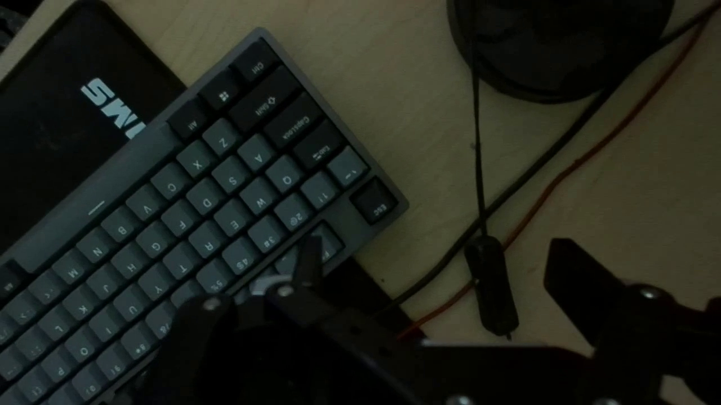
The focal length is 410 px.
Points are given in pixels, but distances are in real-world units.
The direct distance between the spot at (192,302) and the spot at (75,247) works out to 6.8 in.
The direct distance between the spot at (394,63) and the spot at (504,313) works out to 6.3 in.
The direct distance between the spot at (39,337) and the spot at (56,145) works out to 4.5 in.
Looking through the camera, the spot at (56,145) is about 9.9 in away.
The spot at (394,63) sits 9.6 in from the camera.
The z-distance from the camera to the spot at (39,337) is 9.3 in.
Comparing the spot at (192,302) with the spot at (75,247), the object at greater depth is the spot at (75,247).
